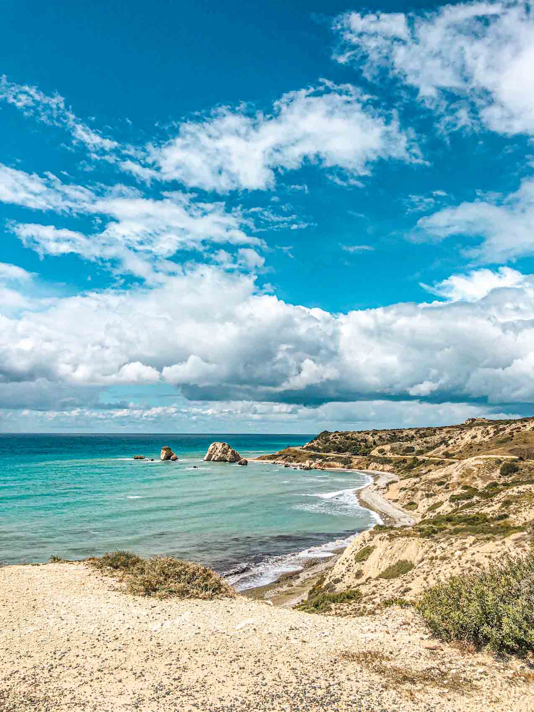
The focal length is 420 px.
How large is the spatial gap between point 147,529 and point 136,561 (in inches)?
890

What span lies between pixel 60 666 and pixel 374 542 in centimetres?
2088

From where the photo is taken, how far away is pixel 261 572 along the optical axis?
1313 inches

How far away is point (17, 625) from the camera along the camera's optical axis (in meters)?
16.3

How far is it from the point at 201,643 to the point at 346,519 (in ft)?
151

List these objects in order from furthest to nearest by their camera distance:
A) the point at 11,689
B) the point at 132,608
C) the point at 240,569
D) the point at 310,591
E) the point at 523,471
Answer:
1. the point at 523,471
2. the point at 240,569
3. the point at 310,591
4. the point at 132,608
5. the point at 11,689

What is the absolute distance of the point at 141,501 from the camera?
2562 inches

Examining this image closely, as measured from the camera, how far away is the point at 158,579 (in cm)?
2123

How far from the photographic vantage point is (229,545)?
41.4 meters

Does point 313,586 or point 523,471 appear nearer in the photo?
point 313,586

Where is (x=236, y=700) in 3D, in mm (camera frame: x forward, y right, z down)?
(10656, -777, 8748)

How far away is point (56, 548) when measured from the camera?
37.8m

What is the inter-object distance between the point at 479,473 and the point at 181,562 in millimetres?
53026

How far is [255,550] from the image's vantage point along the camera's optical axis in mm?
40094

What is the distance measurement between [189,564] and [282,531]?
91.9ft

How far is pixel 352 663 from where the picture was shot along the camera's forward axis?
40.7ft

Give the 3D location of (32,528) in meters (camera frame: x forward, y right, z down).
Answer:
(45.56, -25.45, 18.73)

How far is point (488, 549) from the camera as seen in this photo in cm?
2192

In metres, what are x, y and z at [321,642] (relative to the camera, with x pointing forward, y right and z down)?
(14.12, 1.82, 9.64)

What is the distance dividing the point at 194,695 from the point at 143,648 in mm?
3796

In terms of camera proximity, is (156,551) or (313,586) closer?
(313,586)

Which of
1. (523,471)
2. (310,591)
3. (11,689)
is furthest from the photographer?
(523,471)

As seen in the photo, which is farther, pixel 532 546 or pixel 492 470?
pixel 492 470
